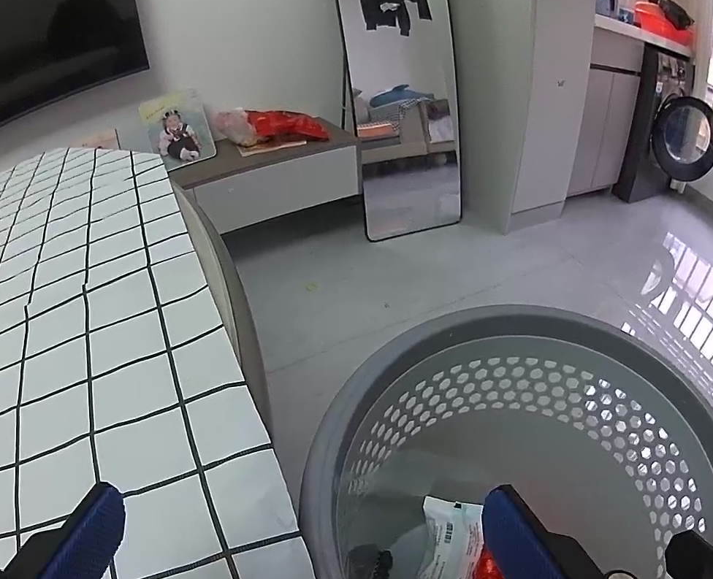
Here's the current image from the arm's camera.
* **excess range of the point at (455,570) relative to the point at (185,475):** 175 millimetres
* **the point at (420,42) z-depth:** 1357 millimetres
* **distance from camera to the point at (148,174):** 400 millimetres
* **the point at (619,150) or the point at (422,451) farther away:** The point at (619,150)
